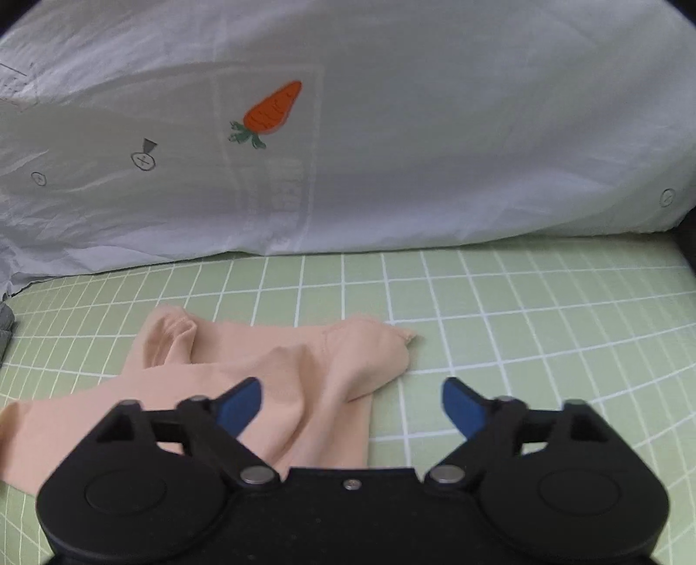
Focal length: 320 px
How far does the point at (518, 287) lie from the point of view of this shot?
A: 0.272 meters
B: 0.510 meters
A

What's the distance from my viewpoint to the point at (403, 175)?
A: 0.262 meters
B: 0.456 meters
A

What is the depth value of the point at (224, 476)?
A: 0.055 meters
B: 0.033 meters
A

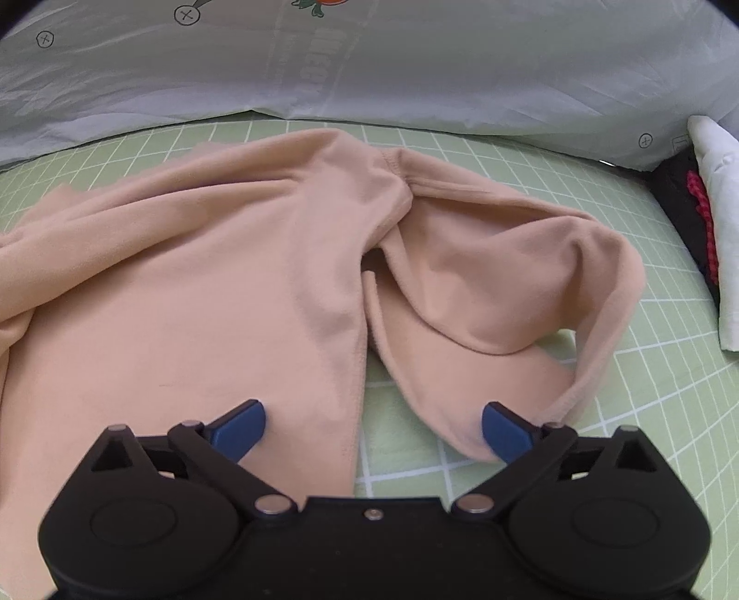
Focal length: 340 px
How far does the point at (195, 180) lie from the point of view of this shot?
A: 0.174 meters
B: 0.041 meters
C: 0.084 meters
A

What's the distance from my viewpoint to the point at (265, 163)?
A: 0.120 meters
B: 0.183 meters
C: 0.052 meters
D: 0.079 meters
B

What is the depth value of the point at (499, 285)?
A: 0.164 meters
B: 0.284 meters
A

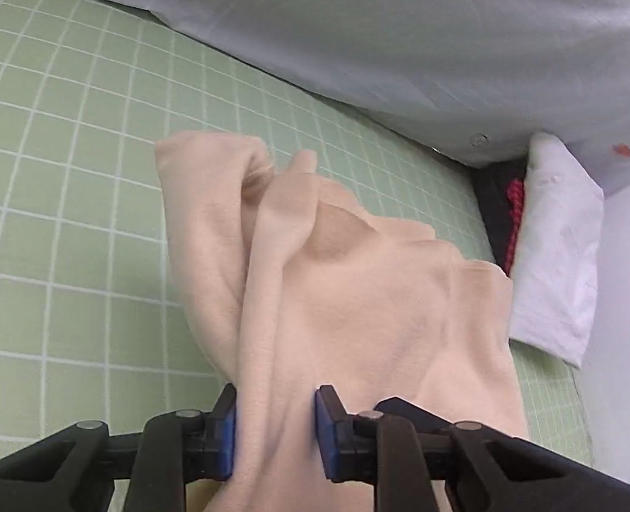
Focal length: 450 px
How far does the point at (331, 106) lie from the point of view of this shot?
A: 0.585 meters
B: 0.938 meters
A

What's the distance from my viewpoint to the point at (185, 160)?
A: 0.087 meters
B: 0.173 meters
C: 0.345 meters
B

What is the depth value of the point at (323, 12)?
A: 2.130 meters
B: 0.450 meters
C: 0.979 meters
B

